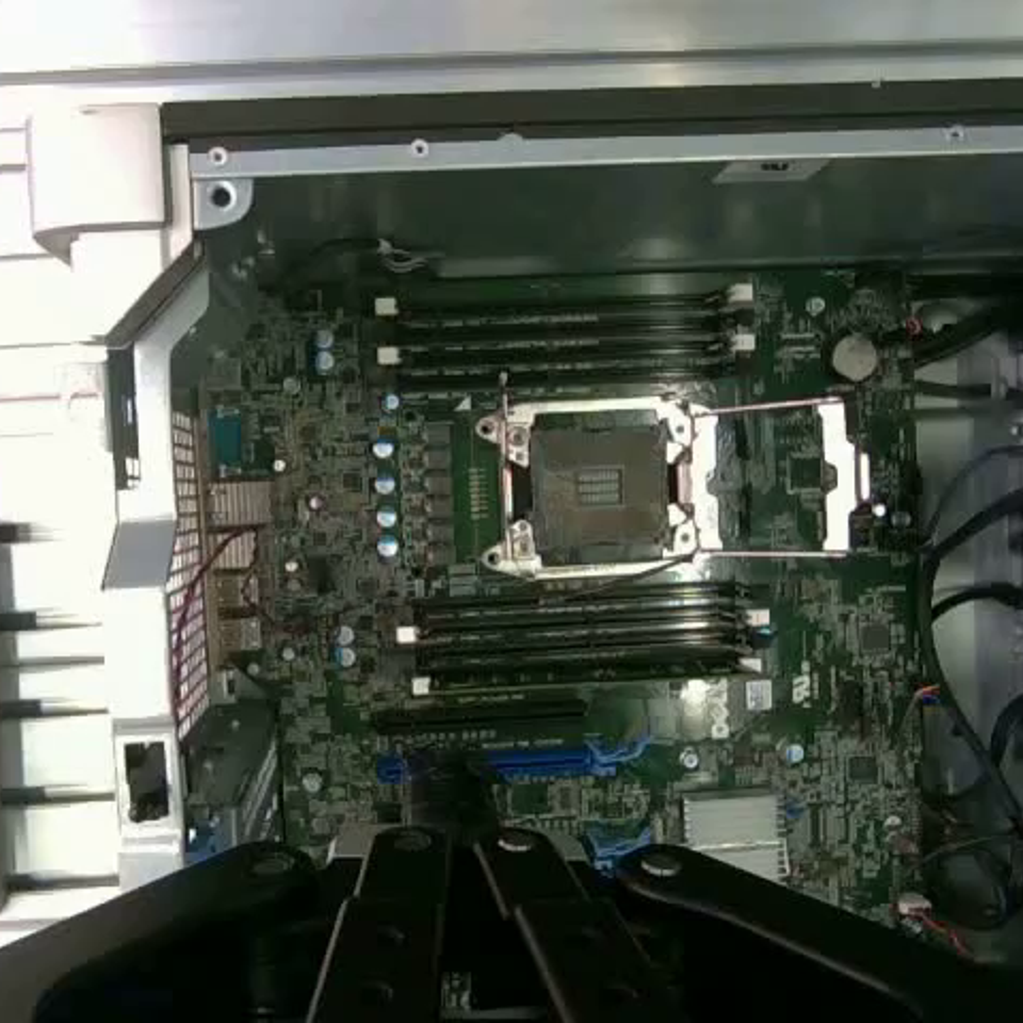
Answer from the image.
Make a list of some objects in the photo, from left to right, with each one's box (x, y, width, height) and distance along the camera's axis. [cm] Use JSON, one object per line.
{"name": "green motherboard", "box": [185, 271, 734, 648], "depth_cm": 35.7}
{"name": "black cable", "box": [271, 237, 108, 55], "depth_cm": 32.5}
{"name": "black cable", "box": [919, 774, 70, 49], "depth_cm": 37.0}

